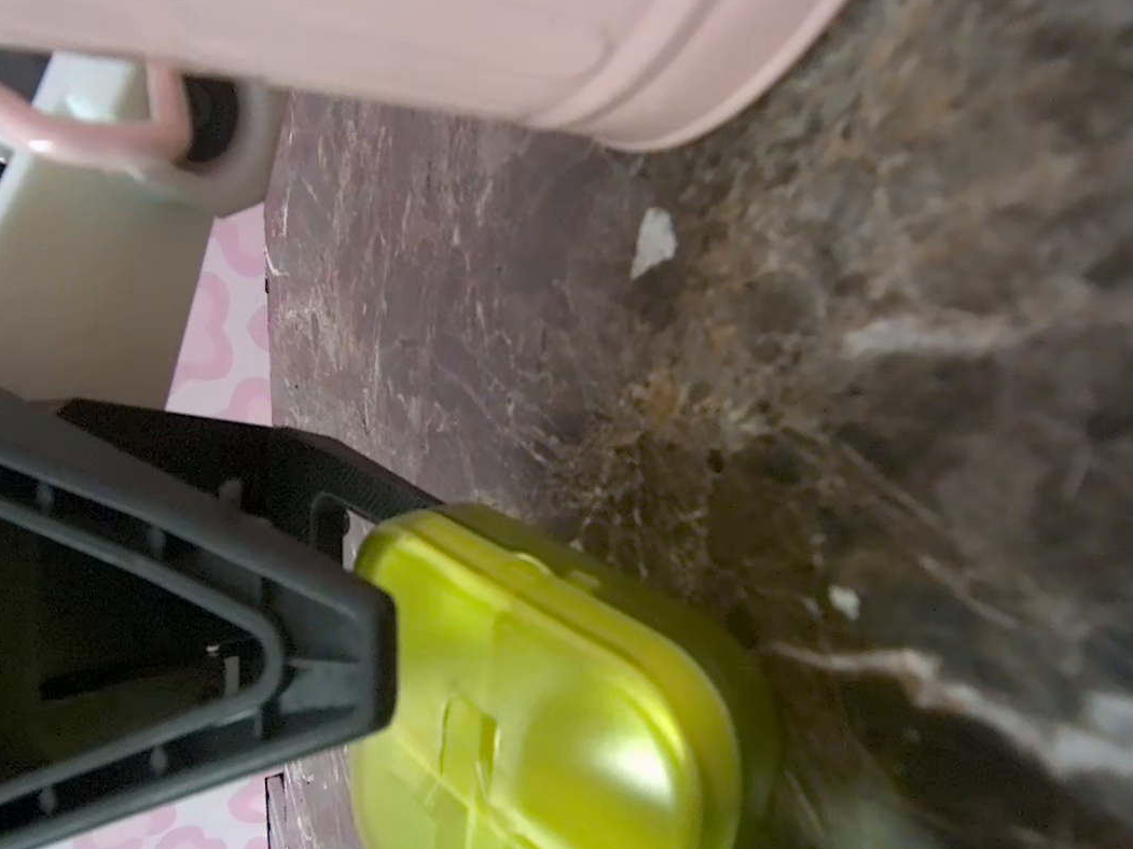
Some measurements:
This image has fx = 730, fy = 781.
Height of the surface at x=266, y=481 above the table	0.047m
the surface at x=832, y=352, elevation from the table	0.000m
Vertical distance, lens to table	0.070m
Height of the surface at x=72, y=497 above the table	0.079m
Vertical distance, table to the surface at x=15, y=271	0.089m
